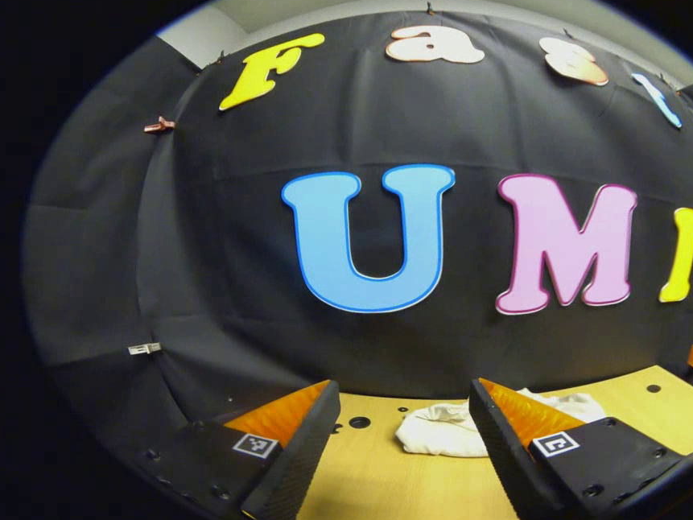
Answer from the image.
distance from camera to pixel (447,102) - 40.2 centimeters
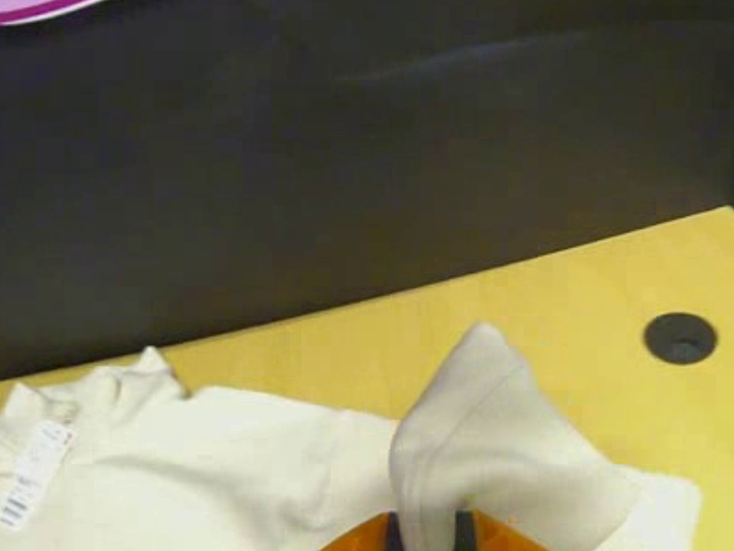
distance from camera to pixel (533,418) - 16.4 centimeters
